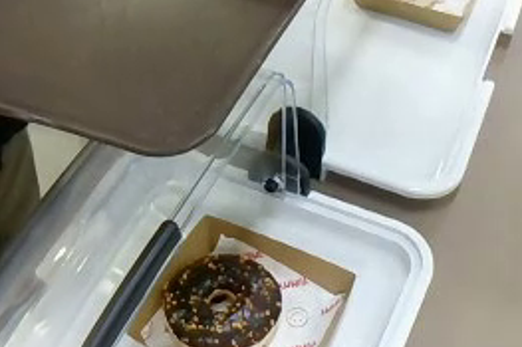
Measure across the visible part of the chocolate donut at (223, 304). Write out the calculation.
Physical size ≈ 9.3 cm
Opposite edges: (163, 307), (280, 307)
Size in the image = 280 − 163 = 117 px
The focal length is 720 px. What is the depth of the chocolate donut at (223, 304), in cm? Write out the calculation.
Distance from the camera = focal length × physical size ÷ size in the image = 720 × 9.3 ÷ 117 = 57.2 cm
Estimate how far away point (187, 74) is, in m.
0.44
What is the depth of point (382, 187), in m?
0.65
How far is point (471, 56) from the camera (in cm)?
77.4
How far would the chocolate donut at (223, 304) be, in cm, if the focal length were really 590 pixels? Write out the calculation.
Distance from the camera = focal length × physical size ÷ size in the image = 590 × 9.3 ÷ 117 = 46.9 cm
